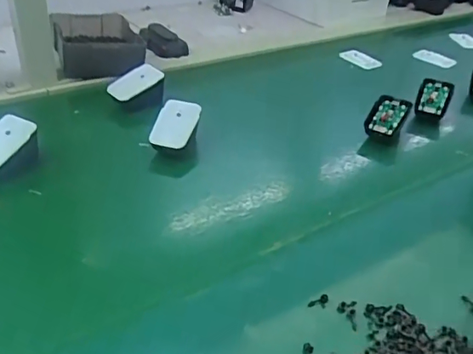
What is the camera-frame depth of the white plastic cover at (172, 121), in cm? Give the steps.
Edge pixels: (185, 101), (164, 148)
Physical span across the view ≈ 5.8 cm
Span in the image = √((185 − 164)² + (148 − 101)²) = 51 px
Focal length ≈ 500 px
Distance = focal length × physical span ÷ span in the image = 500 × 5.8 ÷ 51 = 56.9 cm
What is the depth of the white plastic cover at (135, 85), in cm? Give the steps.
Edge pixels: (111, 96), (158, 69)
Physical span across the view ≈ 6.9 cm
Span in the image = √((158 − 111)² + (96 − 69)²) = 54 px
Distance = focal length × physical span ÷ span in the image = 500 × 6.9 ÷ 54 = 63.9 cm
